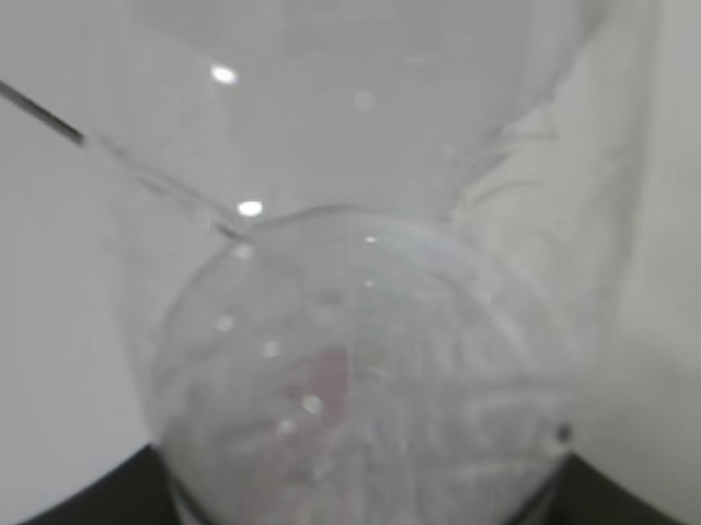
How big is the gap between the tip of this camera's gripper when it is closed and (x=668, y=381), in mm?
134

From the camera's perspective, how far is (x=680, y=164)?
0.24 metres

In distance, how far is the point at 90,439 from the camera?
0.38 m

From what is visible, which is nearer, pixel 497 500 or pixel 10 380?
pixel 497 500

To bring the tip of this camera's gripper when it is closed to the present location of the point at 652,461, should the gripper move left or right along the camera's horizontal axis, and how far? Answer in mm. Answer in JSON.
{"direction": "right", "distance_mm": 99}

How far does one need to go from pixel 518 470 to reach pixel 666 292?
16.8cm

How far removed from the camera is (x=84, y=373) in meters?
0.37

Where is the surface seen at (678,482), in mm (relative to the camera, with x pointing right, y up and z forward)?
(104, -76, 172)

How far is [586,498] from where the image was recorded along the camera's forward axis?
72mm

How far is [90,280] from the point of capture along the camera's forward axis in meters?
0.36

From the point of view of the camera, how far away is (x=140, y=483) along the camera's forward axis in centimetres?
7.3

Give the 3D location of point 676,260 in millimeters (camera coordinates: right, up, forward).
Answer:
(131, -7, 218)

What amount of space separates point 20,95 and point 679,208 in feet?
1.15

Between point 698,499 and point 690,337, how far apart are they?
0.185 ft

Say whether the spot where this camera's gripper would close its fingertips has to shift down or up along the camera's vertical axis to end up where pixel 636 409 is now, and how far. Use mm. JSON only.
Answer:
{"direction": "down", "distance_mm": 25}

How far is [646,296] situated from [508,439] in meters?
0.16

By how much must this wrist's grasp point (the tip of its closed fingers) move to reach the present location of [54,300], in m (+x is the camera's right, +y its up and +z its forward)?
(-0.200, -0.002, 0.243)

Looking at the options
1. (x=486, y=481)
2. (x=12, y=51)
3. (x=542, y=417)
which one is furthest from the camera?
(x=12, y=51)

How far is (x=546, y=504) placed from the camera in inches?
2.76

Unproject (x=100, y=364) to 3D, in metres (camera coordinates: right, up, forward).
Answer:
(-0.172, -0.083, 0.373)

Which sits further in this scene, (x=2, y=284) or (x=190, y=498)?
(x=2, y=284)

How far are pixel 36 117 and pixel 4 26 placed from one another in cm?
5.2

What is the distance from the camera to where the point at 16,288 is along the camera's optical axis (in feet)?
1.17

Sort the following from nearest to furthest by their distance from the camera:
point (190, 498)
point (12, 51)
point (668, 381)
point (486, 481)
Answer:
point (190, 498) < point (486, 481) < point (668, 381) < point (12, 51)

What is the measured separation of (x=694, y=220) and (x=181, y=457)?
22.1 cm

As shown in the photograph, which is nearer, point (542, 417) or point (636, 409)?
point (636, 409)

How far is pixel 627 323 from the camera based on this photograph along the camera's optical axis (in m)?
0.22
